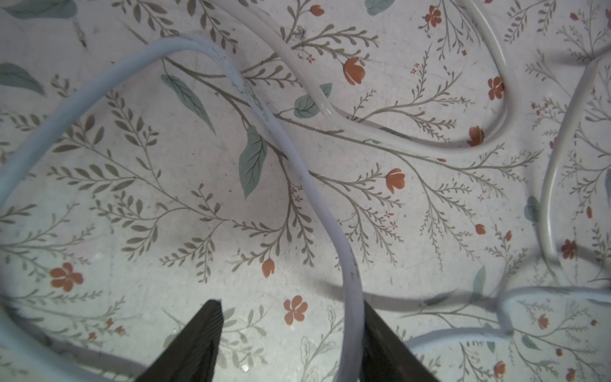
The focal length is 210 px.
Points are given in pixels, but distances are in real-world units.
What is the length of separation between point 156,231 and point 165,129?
0.178 ft

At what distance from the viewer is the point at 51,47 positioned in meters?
0.113

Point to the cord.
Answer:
(302,166)

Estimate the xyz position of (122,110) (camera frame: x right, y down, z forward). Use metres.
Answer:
(-0.092, -0.041, 0.118)

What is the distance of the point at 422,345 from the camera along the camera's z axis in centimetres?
14.6

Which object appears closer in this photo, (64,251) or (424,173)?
(64,251)

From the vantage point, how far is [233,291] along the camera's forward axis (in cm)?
12.7

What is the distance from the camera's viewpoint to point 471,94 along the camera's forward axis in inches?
5.97

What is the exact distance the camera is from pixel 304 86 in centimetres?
13.3

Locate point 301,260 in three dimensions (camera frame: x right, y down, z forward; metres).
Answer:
(0.006, 0.041, 0.133)

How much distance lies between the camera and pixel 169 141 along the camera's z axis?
12.1 centimetres

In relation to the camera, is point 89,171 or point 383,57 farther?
point 383,57

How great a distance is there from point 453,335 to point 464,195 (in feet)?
0.303

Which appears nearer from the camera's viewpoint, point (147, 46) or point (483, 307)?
point (147, 46)

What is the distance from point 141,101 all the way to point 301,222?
112mm

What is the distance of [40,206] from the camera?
11.2 centimetres

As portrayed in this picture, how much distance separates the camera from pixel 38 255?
0.112 m

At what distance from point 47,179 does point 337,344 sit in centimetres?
18.8
